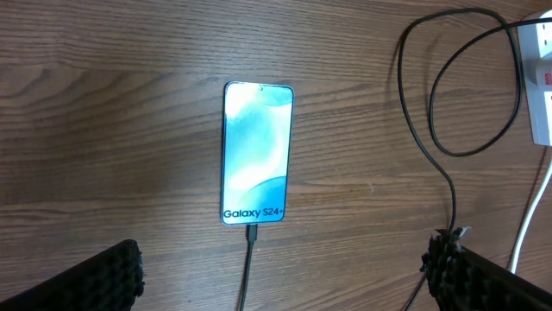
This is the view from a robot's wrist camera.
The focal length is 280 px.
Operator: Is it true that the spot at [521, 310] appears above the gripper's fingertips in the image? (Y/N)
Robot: N.
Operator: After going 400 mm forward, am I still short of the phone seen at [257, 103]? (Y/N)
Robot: N.
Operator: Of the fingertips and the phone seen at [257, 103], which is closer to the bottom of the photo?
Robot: The fingertips.
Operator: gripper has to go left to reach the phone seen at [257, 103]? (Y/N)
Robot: Y.
